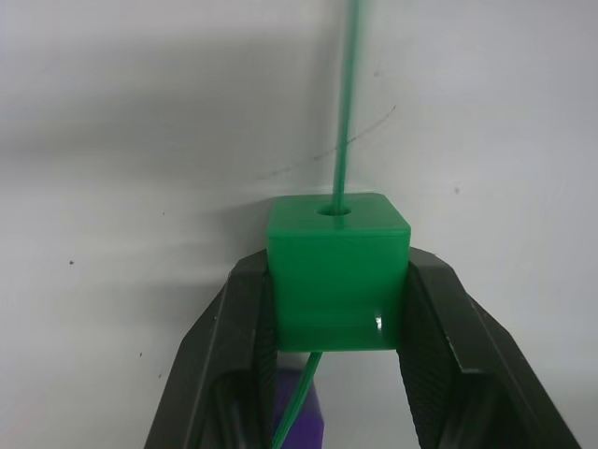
pixel (172,181) camera depth (cm): 9.4
pixel (183,82) range from camera (cm): 8.6
depth reading for pixel (185,144) (cm): 9.1
pixel (275,132) range from camera (cm): 9.0
pixel (457,238) vs pixel (284,283) depth delta (cm): 2.4
distance from camera to pixel (253,80) (cm): 8.6
